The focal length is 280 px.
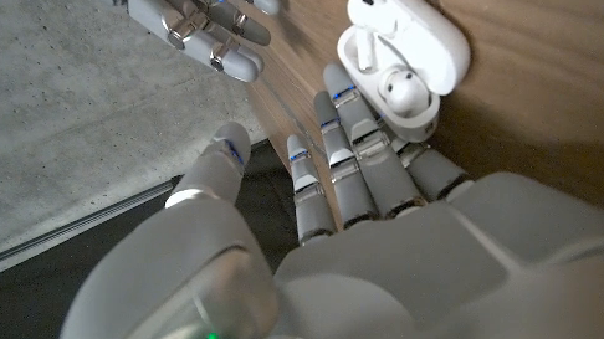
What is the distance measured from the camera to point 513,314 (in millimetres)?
46

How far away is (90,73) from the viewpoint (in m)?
0.578

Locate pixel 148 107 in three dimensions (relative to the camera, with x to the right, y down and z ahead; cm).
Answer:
(-36.0, -13.6, 66.6)

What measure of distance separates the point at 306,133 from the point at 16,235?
79.4cm

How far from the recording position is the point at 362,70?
0.434 ft

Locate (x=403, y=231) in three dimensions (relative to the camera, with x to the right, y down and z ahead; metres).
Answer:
(0.024, 0.014, 0.066)

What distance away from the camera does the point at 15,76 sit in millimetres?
530

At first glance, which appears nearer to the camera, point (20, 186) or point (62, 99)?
point (62, 99)

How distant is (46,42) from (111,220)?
37.5 cm

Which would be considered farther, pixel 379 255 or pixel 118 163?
pixel 118 163

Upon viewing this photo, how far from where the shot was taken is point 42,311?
0.594m

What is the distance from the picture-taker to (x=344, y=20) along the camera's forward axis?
0.550 feet

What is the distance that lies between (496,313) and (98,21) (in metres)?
0.702

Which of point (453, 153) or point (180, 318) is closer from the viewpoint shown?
point (180, 318)

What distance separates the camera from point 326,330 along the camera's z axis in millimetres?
54

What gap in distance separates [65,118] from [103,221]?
0.785 feet

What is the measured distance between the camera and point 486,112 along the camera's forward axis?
0.106 m

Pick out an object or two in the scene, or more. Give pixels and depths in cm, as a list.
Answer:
- white earbud [393, 83]: 11.8 cm
- case [407, 37]: 10.9 cm
